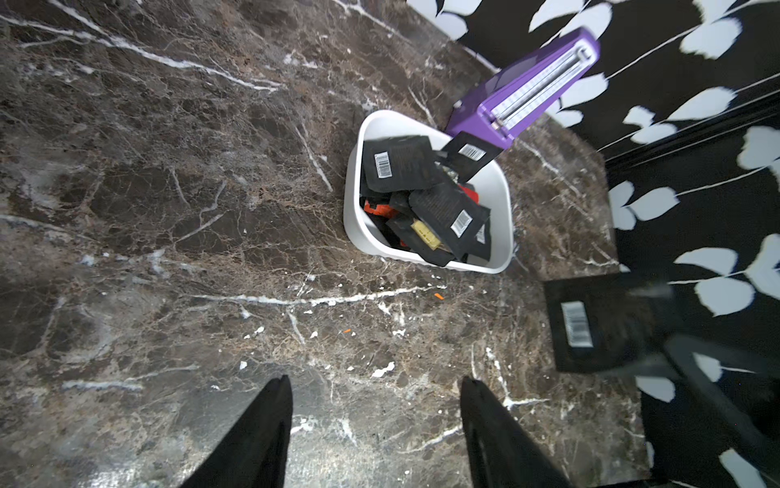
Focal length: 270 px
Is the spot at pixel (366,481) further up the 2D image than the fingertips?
no
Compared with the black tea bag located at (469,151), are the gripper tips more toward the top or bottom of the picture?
bottom
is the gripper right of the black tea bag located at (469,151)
no
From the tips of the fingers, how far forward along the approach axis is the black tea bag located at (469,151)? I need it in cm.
32.9 cm
